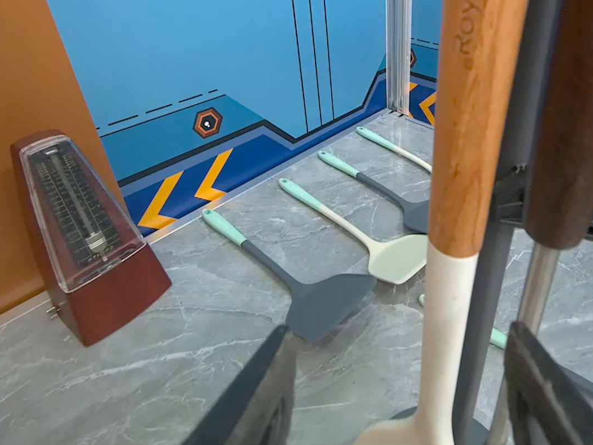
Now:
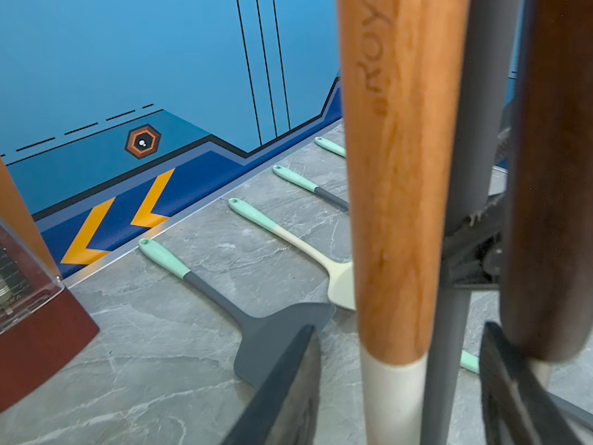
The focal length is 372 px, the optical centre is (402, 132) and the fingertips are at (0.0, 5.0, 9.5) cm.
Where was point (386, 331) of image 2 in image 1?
[452, 228]
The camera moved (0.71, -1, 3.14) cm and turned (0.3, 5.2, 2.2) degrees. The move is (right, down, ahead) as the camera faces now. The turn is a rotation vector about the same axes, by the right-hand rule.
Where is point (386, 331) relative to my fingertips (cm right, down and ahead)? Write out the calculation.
Match in image 1: (452, 228)
Lens distortion: small
Without the rotation = (452, 228) rotated by (-0.3, -5.2, -2.2) degrees = (422, 228)
Shift in y = 228 - 331 = -103 px
Pixels from centre = 228 - 132 = 96 px
Depth = (focal length * move down - pixels from centre * move ahead) / shift = (372 * (-1) - 96 * 3.14) / (-103) = (-372 - 301.44) / (-103) = -673.44 / (-103) = 6.5 cm
Right of the camera: about -0.3 cm
Down from the camera: about 3.3 cm
Offset = (right, down, depth) - fingertips = (-0.3, 3.3, 6.5) - (0.0, 5.0, 9.5) = (-0.3, -1.7, -3.0) cm
Would closing now pinch that exact spot? no
